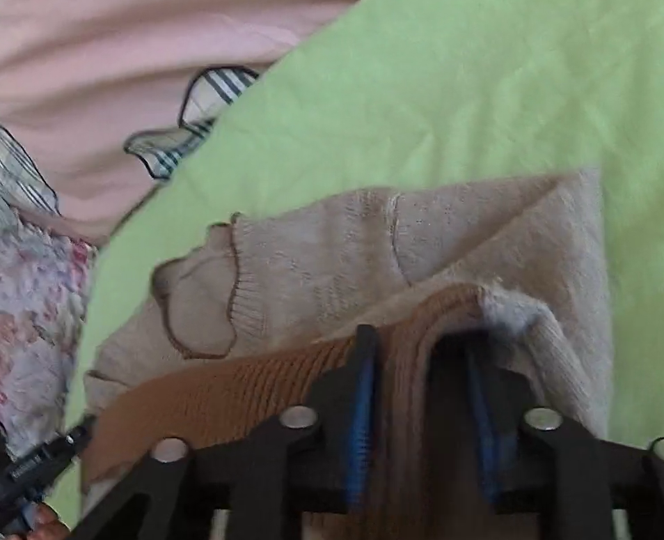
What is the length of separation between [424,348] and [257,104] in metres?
0.27

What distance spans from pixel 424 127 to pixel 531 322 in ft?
0.42

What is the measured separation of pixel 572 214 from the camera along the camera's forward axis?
0.373ft

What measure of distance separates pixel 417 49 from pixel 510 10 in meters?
0.06

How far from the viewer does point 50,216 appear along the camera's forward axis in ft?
1.87

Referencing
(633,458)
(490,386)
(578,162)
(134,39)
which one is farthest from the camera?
(134,39)

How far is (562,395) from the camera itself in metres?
0.09

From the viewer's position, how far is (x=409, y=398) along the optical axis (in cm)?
9.8

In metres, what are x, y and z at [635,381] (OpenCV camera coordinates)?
(0.084, 0.035, 0.097)

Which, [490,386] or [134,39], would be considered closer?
[490,386]

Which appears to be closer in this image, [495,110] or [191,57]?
[495,110]

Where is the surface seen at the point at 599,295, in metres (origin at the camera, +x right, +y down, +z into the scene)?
(0.075, 0.009, 0.104)

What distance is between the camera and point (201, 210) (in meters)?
0.35

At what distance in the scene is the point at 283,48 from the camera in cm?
30.3

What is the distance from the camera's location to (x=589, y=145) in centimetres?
12.8

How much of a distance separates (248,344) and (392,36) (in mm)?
194

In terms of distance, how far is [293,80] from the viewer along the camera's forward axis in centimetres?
28.7

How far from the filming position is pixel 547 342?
97mm

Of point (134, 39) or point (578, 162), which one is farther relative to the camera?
point (134, 39)

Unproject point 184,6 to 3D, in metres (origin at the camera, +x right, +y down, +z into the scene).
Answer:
(-0.126, -0.197, 0.275)

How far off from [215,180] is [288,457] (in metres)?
0.30

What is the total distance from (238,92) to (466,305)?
0.32 metres

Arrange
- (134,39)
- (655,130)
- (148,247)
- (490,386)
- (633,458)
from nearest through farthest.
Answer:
(633,458)
(490,386)
(655,130)
(134,39)
(148,247)
